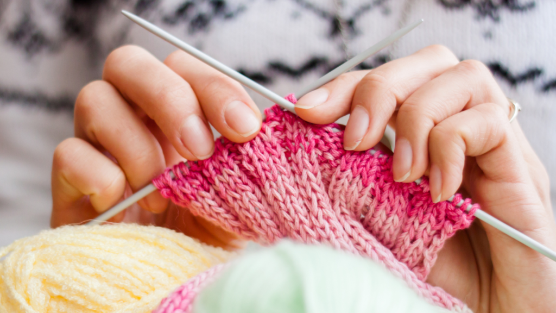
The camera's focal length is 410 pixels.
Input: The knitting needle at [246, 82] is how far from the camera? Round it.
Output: 0.16 m
